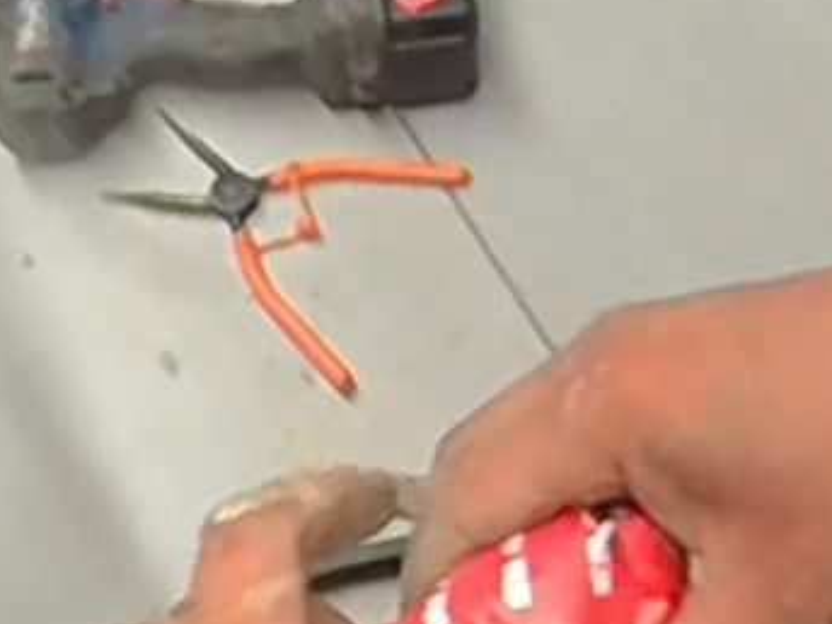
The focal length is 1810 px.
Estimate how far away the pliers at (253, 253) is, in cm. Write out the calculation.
Edges: (109, 201), (471, 177)
True size parallel to the image plane ≈ 18.3 cm
Apparent size = sqrt((471 - 109)^2 + (201 - 177)^2) = 363 px
Depth = focal length * true size / apparent size = 1810 * 18.3 / 363 = 91.2 cm
